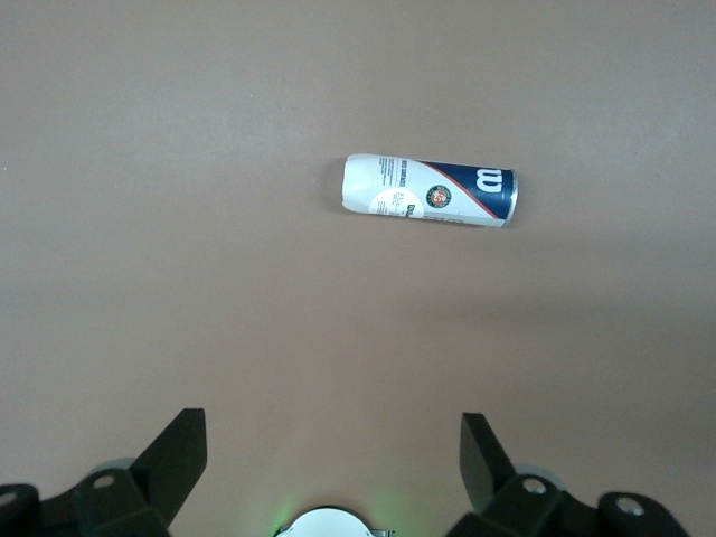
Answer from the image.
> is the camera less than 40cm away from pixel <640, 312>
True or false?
false
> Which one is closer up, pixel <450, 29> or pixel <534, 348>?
pixel <450, 29>
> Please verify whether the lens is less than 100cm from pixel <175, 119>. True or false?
true
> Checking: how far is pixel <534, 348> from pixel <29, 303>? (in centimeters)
76.9
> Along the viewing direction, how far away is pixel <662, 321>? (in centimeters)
63.0
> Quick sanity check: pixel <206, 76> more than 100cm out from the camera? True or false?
false
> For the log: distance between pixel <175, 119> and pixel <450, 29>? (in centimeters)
38.5
